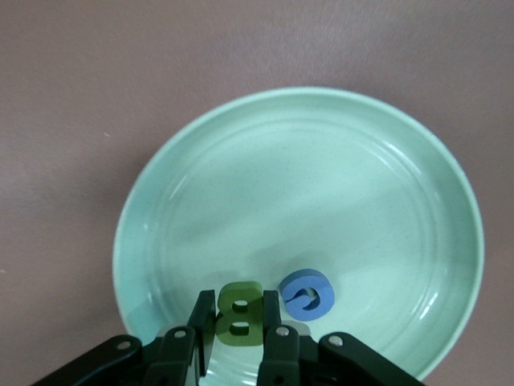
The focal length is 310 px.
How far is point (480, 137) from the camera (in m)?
0.177
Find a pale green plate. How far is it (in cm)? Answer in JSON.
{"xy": [287, 180], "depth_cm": 17.6}
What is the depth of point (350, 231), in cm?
18.4
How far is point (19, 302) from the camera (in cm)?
19.4
